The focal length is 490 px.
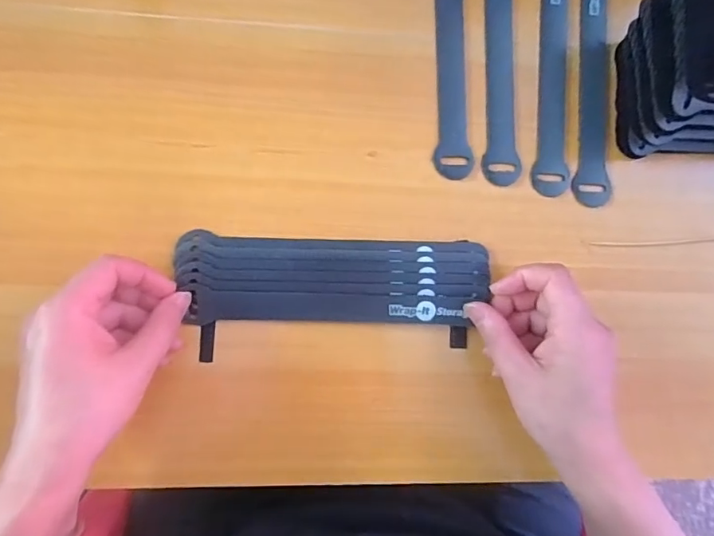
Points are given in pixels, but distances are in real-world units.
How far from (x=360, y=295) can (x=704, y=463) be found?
0.910 feet

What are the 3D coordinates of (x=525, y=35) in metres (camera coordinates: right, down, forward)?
(0.122, -0.168, 0.346)

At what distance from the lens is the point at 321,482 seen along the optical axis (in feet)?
1.062

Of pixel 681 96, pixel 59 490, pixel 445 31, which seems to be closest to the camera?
pixel 59 490

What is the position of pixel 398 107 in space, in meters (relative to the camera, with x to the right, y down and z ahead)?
(0.029, -0.112, 0.336)

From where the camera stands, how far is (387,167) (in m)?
0.330

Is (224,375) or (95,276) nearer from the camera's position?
(95,276)

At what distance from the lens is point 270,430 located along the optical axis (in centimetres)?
32.5

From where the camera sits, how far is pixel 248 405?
324mm

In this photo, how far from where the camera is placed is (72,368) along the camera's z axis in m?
0.250

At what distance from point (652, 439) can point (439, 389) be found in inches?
6.67

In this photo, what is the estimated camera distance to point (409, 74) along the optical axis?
0.338 m

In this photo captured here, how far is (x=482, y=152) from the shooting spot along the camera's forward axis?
0.337 meters

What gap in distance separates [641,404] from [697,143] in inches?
7.60

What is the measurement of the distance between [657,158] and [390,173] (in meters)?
0.209

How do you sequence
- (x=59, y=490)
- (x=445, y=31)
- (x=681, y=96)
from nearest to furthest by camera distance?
(x=59, y=490) → (x=681, y=96) → (x=445, y=31)

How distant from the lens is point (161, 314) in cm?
29.0

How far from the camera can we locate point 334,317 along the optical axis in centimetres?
32.7

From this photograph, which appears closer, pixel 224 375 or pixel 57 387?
pixel 57 387

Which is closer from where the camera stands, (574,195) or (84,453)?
(84,453)

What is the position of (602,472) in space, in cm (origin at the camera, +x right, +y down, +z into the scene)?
(13.7, 11.3, 27.7)

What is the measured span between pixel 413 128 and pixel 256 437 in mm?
230

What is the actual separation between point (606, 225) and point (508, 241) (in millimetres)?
72
